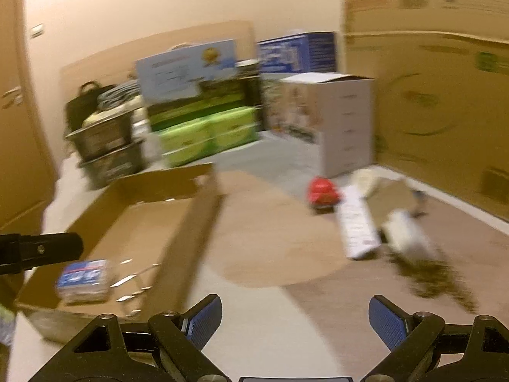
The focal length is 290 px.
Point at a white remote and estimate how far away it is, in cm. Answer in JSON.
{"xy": [361, 237], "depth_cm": 34.8}
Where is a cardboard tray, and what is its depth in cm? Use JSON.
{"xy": [150, 218], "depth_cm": 45.9}
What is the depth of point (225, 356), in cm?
24.7
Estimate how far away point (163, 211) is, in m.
0.48
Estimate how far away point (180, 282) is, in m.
0.31
